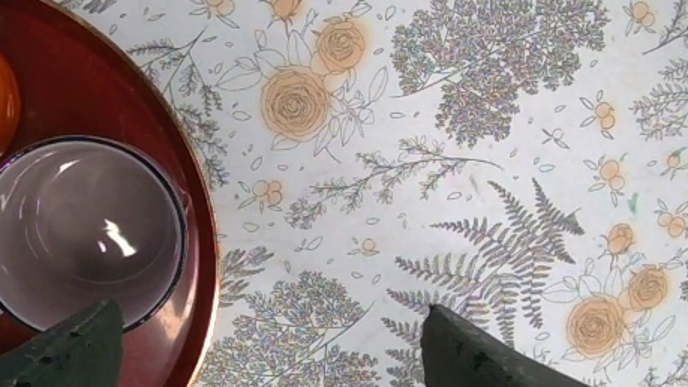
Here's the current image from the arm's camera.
The mauve cup located at x=75, y=231 is placed, relative to the red tray located at x=195, y=321, to the left in this shot.
In this shot, the vertical image direction of the mauve cup located at x=75, y=231 with respect to the red tray located at x=195, y=321 is up.
